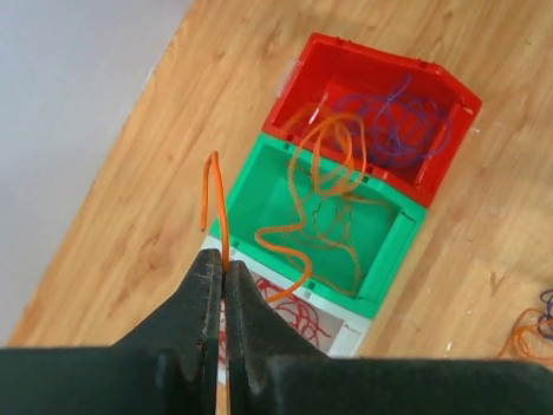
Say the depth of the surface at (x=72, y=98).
60.9 centimeters.
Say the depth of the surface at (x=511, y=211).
51.9 centimeters.
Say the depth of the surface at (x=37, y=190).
62.4 centimeters.
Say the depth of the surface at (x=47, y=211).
65.1 centimeters.
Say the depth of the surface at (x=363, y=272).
54.8 centimeters.
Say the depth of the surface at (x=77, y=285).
67.1 centimeters.
